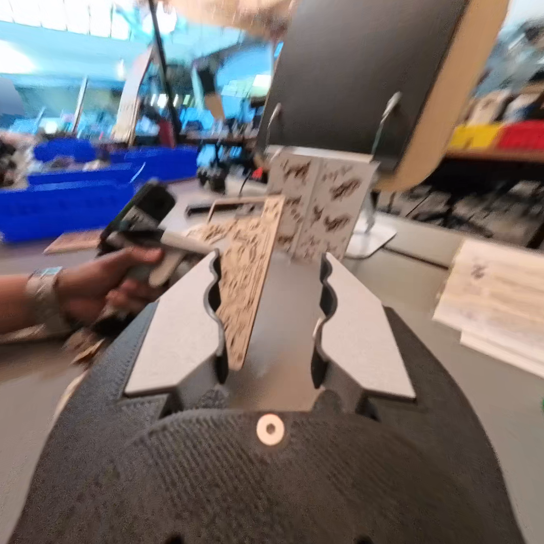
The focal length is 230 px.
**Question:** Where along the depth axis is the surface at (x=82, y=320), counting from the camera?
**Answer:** Roughly 252 mm

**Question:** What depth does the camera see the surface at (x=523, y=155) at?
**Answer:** Roughly 1078 mm

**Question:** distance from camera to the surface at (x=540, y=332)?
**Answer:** Roughly 252 mm

